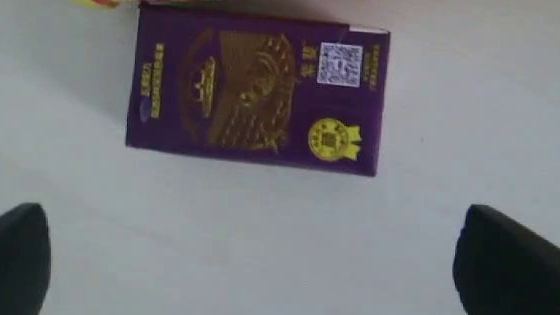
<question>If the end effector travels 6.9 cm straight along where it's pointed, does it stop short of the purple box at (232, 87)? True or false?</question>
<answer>False</answer>
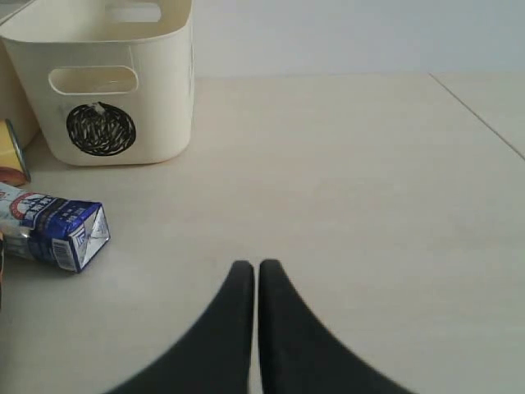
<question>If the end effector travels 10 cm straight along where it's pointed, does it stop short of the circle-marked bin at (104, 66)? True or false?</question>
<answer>True</answer>
